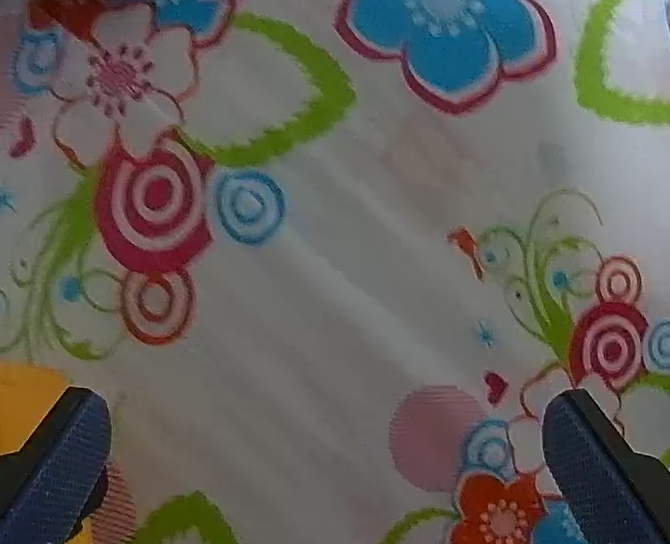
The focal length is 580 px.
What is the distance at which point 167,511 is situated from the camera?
19.1 centimetres

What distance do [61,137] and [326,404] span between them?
150mm

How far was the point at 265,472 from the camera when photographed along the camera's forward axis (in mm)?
188

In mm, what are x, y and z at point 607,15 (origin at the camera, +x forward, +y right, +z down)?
(189, 107, -98)

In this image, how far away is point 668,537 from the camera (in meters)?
0.067

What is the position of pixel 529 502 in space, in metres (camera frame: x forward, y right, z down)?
(0.175, 0.065, 0.078)

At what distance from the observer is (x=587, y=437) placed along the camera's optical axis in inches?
3.76

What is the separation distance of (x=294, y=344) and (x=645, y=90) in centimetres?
15.8

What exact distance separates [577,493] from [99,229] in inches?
7.22

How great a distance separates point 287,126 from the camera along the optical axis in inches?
7.87

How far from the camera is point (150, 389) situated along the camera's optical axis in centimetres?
19.7

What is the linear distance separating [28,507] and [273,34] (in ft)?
0.601

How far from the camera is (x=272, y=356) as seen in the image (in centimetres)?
19.2

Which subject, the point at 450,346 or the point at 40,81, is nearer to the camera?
the point at 450,346

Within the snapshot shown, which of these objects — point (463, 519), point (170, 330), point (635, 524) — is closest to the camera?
point (635, 524)

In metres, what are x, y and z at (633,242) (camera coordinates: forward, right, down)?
(0.180, 0.103, -0.009)

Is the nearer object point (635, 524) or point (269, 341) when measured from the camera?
point (635, 524)

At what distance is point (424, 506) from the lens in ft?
0.591

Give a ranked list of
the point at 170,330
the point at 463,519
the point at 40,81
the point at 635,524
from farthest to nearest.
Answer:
the point at 40,81 > the point at 170,330 > the point at 463,519 > the point at 635,524

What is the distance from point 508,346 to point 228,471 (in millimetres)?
104

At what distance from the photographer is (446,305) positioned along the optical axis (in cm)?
18.6

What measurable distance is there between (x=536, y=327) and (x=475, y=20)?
114 mm
